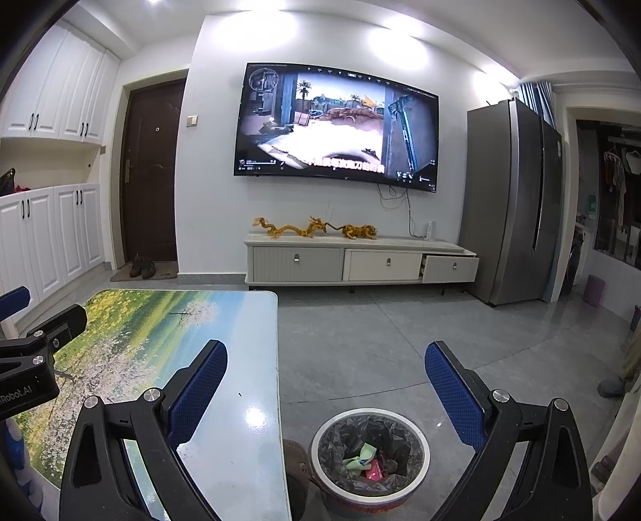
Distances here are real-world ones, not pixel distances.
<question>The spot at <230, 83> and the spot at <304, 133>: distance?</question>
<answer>716 mm</answer>
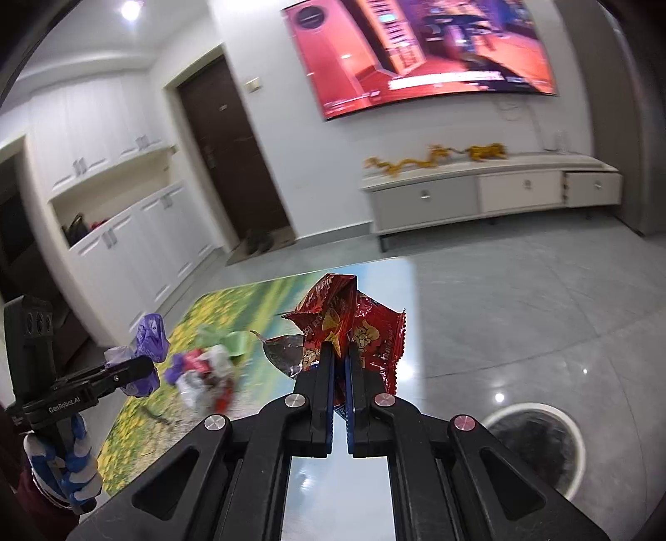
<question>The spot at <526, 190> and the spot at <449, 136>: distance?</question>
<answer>556 mm</answer>
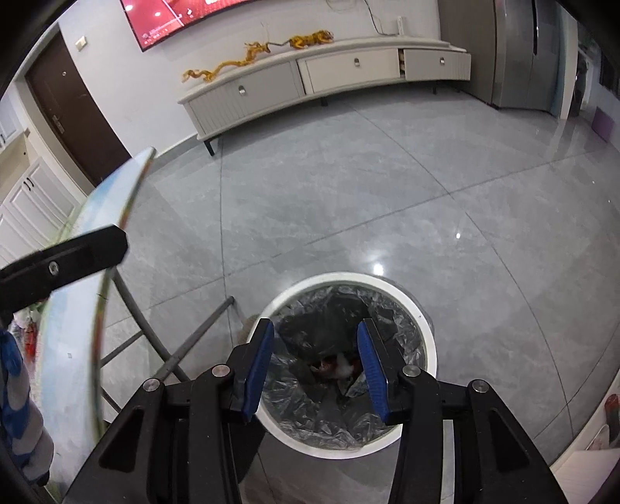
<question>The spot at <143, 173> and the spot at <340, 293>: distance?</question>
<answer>331 mm</answer>
